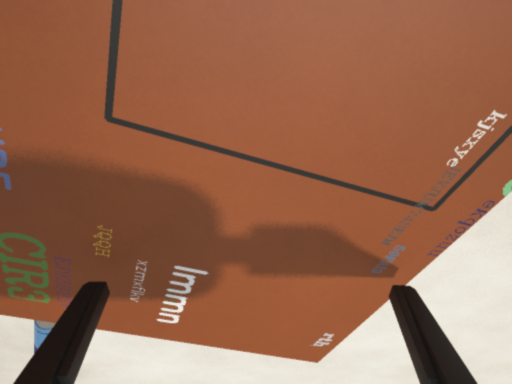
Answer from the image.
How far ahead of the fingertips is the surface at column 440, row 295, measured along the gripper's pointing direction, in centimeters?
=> Around 2.6 cm to go.
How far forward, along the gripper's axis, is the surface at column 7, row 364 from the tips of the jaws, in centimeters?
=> Approximately 3.4 cm.
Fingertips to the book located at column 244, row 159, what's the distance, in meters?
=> Roughly 0.042 m.
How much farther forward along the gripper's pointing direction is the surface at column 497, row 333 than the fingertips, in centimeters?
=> Looks like 2.9 cm.
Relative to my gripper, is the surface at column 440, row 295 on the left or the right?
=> My answer: right.
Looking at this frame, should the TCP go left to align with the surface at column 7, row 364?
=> Yes.
